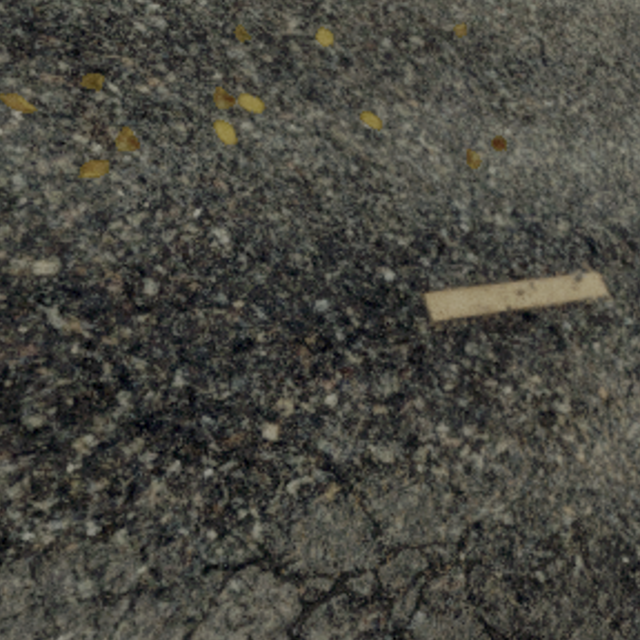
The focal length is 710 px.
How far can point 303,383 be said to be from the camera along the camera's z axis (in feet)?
11.5

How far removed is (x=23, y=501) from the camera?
277 cm

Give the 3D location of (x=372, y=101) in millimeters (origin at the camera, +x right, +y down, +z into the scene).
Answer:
(331, -1363, 4534)

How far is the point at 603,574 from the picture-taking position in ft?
12.7

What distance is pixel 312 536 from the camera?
3227 millimetres

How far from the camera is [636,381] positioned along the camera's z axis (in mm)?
4579

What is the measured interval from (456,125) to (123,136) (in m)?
2.26

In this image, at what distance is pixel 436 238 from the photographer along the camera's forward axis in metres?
4.29

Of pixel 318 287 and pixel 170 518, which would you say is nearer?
pixel 170 518

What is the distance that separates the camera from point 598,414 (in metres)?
4.32

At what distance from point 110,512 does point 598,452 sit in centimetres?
285

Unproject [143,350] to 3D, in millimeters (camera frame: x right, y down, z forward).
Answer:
(-797, 144, 3220)

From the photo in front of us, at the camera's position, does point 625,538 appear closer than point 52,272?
No

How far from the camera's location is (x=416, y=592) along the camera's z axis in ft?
11.0

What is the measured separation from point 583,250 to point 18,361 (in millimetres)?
3634

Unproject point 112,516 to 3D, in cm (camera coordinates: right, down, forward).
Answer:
(-85, 81, 289)

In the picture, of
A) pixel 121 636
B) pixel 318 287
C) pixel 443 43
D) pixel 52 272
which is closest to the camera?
pixel 121 636

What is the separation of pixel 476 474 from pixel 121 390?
6.23ft

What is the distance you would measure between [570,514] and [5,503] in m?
2.90

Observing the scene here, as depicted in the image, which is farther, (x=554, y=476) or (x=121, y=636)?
(x=554, y=476)

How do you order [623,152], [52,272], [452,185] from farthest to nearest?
[623,152]
[452,185]
[52,272]

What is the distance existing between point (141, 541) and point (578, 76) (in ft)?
15.9

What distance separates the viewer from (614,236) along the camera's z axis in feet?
16.6
